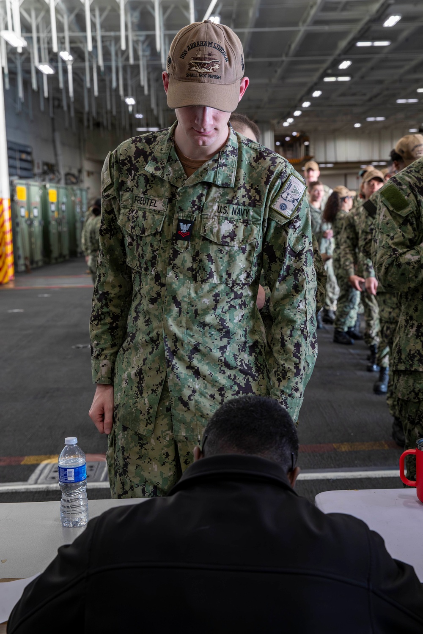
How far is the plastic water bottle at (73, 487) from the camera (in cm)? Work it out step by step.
Edges: (70, 436), (74, 527)
Actual span: about 22.0 cm
Span in the image = sqrt((74 - 70)^2 + (527 - 436)^2) = 91 px
Focal length: about 580 px
Depth = focal length * actual span / span in the image = 580 * 22.0 / 91 = 140.2 cm
